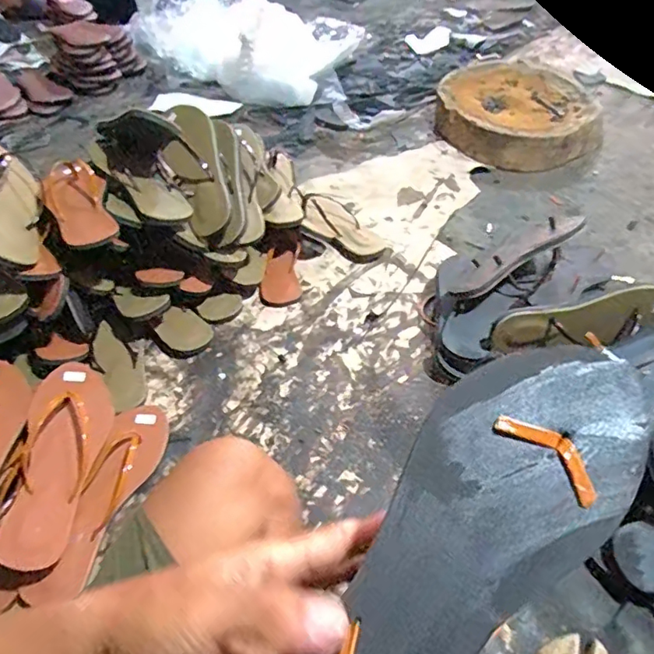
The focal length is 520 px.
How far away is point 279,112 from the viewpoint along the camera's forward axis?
52.66 inches

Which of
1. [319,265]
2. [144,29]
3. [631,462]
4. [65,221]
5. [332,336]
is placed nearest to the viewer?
[631,462]

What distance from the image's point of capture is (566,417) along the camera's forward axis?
0.845 feet

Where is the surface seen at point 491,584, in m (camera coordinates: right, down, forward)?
(0.075, 0.117, 0.237)

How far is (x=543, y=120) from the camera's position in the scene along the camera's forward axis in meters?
1.125

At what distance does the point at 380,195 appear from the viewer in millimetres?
1075

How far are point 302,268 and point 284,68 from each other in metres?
0.719

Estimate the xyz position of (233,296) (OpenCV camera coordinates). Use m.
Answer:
(-0.155, -0.051, 0.863)

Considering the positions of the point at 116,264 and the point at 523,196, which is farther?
the point at 523,196

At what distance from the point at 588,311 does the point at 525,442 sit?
0.572 metres

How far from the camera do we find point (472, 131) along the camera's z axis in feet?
3.711

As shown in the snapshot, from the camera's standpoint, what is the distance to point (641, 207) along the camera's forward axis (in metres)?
1.026

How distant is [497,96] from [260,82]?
59.0 cm

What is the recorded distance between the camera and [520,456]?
0.252 meters

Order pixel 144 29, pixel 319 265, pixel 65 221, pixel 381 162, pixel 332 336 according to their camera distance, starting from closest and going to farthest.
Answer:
pixel 65 221 < pixel 332 336 < pixel 319 265 < pixel 381 162 < pixel 144 29

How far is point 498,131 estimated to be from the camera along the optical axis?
1.106 meters

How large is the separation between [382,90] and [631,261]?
2.745 feet

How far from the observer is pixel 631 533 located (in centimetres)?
55.1

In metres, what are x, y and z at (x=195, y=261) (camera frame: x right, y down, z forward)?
(-0.202, -0.100, 0.804)

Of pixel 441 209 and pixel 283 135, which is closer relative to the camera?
pixel 441 209

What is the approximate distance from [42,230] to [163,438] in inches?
12.87

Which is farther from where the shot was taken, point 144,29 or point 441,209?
point 144,29

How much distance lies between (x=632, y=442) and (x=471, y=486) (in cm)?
8.0
